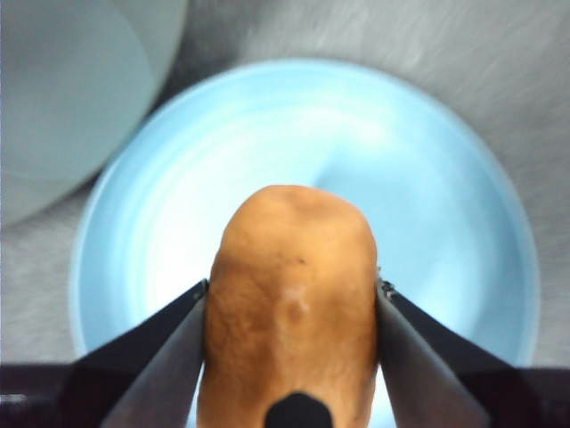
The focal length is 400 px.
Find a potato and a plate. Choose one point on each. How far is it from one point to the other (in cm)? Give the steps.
Potato: pixel (289, 323), depth ≈ 9.4 cm
Plate: pixel (341, 128), depth ≈ 19.6 cm
Gap across the image ≈ 7.1 cm
Depth gap = 19.6 - 9.4 = 10.2 cm
Distance = √(gap across the image² + depth gap²) = √(7.1² + 10.2²) = 12.4 cm
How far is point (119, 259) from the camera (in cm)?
19.5
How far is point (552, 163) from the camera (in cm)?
19.9
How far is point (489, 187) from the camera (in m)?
0.181
